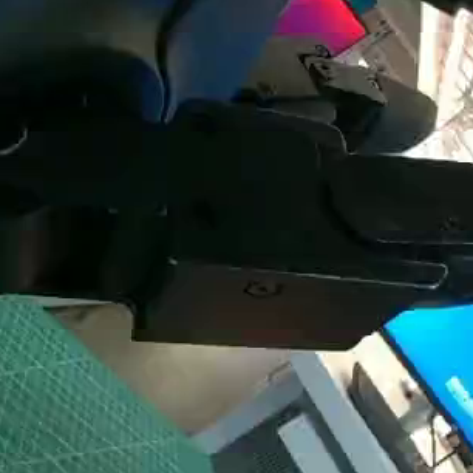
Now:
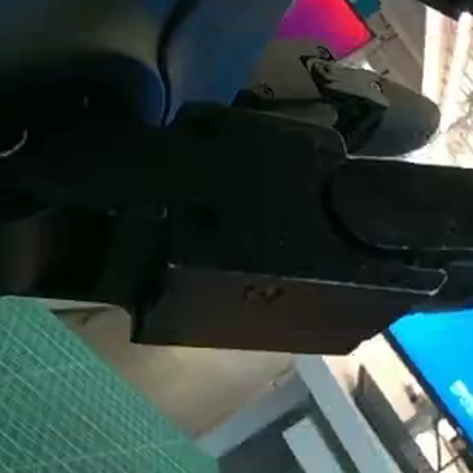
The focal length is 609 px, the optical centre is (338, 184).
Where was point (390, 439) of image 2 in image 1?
[385, 436]
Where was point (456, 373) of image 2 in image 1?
[452, 369]
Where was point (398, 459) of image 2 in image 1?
[393, 456]
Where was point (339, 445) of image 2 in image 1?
[334, 442]
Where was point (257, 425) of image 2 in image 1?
[252, 422]
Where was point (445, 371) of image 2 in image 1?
[441, 368]
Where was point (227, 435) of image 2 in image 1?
[222, 432]
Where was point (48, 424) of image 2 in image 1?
[39, 421]
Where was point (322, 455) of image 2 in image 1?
[317, 451]
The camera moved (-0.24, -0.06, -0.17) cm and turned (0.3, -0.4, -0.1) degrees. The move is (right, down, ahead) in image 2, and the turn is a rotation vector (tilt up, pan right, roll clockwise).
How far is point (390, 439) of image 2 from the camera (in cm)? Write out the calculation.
Match in image 1: (385, 436)
Lens distortion: small
Without the rotation = (385, 436) rotated by (-0.3, 0.4, 0.1) degrees = (389, 440)
Disparity in x = 389 - 390 = -1 px, too small to triangulate
Depth ≈ 112.9 cm
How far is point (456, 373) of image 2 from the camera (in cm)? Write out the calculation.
Match in image 1: (452, 369)
Lens distortion: small
Without the rotation = (452, 369) rotated by (-0.3, 0.4, 0.1) degrees = (456, 373)
Disparity in x = 456 - 456 = 0 px, too small to triangulate
Depth ≈ 114.4 cm
